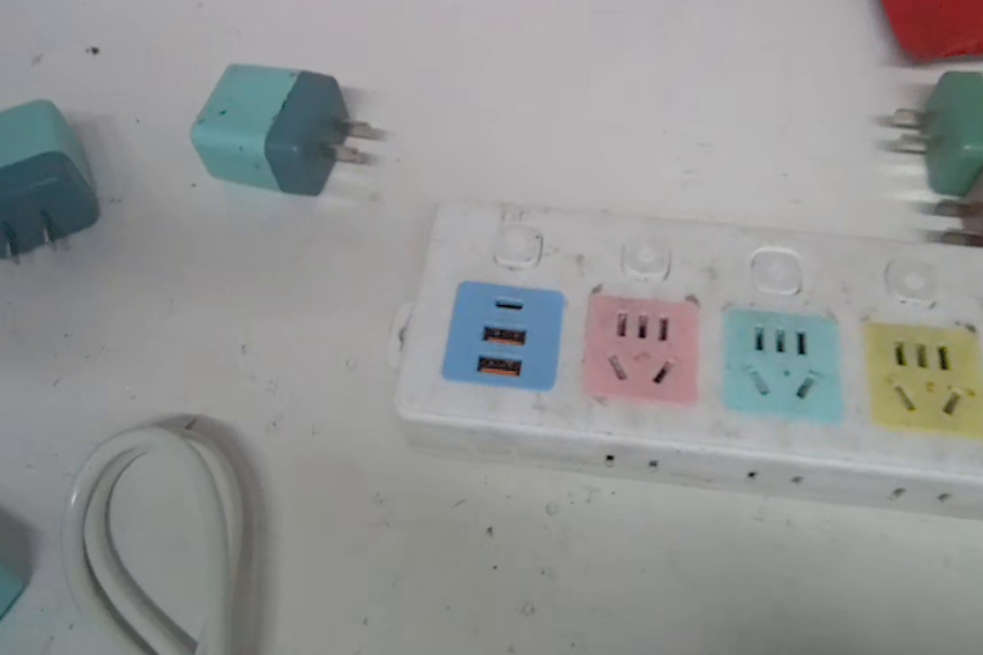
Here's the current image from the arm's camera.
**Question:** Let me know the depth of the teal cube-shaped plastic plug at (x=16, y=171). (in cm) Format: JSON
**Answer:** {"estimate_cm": 27.8}

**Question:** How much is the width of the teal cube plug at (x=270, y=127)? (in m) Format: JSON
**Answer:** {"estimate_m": 0.054}

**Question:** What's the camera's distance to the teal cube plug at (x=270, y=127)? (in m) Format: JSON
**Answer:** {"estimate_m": 0.286}

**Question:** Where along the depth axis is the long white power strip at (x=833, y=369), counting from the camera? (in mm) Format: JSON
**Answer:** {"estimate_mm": 232}

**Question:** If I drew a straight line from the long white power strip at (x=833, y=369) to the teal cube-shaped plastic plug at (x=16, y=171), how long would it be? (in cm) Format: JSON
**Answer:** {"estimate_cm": 28.6}

